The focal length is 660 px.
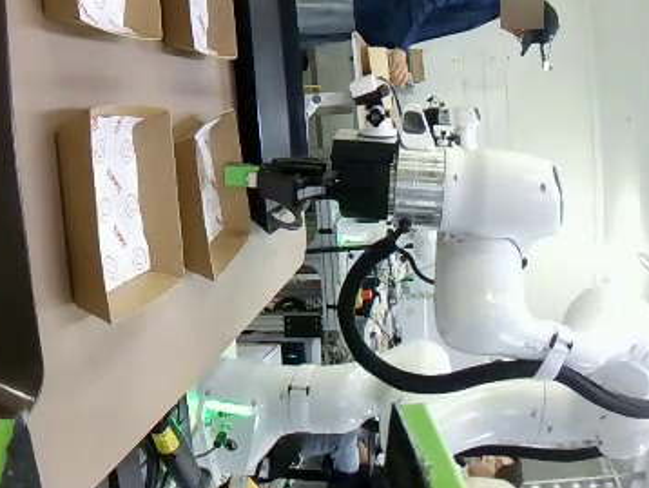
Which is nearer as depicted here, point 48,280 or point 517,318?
point 48,280

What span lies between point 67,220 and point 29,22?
0.436ft

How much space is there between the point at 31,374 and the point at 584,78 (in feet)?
15.03

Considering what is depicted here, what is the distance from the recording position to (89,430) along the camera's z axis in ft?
1.41

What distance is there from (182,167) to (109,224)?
0.12 meters

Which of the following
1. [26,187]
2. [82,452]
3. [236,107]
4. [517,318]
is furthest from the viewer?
[236,107]

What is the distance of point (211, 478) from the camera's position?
0.94m

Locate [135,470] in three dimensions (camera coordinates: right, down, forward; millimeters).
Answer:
(-229, 286, 763)

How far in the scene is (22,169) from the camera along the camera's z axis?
36.4 cm

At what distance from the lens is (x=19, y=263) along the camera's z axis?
12.62 inches

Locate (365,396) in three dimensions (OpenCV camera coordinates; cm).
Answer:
(6.7, 23.6, 100.4)

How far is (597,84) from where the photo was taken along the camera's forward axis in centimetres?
427.0

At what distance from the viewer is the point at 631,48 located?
3915mm

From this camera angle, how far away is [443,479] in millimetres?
107

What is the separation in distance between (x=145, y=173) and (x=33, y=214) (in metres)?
0.15

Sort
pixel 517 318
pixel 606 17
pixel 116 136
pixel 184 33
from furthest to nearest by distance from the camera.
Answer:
pixel 606 17
pixel 517 318
pixel 184 33
pixel 116 136

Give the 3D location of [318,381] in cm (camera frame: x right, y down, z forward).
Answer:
(-0.7, 21.8, 102.4)

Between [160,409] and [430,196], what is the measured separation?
322mm

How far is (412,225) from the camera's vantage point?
658 millimetres

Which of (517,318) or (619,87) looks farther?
(619,87)

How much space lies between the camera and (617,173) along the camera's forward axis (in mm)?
4243

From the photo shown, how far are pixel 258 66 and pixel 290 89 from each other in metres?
0.17

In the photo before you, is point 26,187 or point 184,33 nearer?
point 26,187
